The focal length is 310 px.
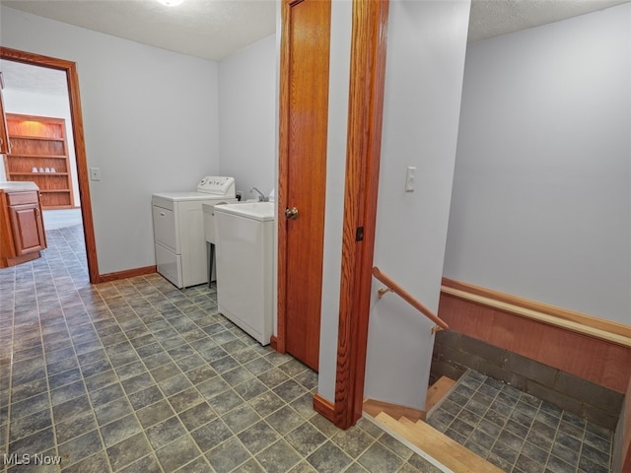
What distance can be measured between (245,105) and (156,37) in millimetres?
969

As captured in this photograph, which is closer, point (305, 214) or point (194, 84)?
point (305, 214)

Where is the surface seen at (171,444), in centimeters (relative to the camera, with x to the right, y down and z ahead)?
(-63, 91, 137)

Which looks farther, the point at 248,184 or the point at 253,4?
the point at 248,184

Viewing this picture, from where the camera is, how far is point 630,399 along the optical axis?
1.78 meters

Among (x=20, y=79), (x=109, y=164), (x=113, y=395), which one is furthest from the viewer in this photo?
(x=20, y=79)

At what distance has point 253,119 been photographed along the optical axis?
316cm

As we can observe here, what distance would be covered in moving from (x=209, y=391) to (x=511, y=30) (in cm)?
322

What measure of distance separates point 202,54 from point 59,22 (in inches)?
46.8

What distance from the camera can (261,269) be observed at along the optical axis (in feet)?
6.72

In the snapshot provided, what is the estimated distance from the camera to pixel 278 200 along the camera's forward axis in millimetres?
1945

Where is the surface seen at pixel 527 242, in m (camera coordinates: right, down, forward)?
(1.69, 0.05, 2.50)

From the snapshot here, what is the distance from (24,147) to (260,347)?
815 centimetres

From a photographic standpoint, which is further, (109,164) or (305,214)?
(109,164)

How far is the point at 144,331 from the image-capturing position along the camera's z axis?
2.32 m

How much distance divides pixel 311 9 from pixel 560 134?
196 cm

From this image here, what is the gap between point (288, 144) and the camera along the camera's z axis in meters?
1.83

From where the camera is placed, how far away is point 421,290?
1.87m

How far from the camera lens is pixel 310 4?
64.1 inches

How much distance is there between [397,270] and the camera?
161 cm

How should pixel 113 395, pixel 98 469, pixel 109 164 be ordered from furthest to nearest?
1. pixel 109 164
2. pixel 113 395
3. pixel 98 469

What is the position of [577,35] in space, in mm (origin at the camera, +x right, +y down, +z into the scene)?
(1782, -1366, 2135)

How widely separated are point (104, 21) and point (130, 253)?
2.12 m
